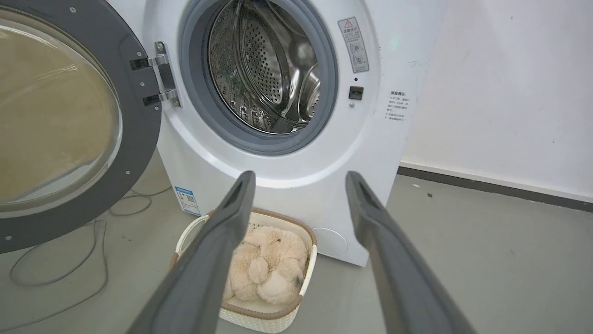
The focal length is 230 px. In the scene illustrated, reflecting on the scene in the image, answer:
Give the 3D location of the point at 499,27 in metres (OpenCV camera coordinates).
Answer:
(0.592, -0.402, 0.626)

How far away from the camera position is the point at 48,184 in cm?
35.2

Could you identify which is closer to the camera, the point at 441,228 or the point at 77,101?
the point at 77,101

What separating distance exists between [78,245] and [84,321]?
287 mm

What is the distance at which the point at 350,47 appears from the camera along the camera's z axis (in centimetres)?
35.5

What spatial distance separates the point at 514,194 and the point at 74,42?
1374 mm

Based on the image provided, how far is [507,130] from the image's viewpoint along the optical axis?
763 millimetres

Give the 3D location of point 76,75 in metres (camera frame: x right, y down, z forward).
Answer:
(-0.351, -0.144, 0.346)

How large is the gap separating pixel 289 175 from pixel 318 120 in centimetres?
16.0

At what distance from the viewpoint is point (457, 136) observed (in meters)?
0.826

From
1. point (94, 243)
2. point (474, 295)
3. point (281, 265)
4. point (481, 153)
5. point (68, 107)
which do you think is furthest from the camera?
point (481, 153)

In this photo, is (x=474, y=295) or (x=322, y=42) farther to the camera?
(x=474, y=295)

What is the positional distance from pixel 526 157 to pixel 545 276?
41.1 cm

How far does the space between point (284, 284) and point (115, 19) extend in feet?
1.930

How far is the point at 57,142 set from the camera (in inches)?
13.77

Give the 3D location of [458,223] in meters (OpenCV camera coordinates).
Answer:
(0.571, 0.202, 0.780)

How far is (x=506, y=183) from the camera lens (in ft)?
2.804

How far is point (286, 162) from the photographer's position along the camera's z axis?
1.718 feet

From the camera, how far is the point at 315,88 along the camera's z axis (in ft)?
2.547

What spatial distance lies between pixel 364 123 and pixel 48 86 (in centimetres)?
51.0

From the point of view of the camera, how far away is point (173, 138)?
1.924 ft

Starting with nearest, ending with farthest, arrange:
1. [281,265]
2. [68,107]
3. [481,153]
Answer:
[68,107] → [281,265] → [481,153]

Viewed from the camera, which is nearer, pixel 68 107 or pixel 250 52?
pixel 68 107
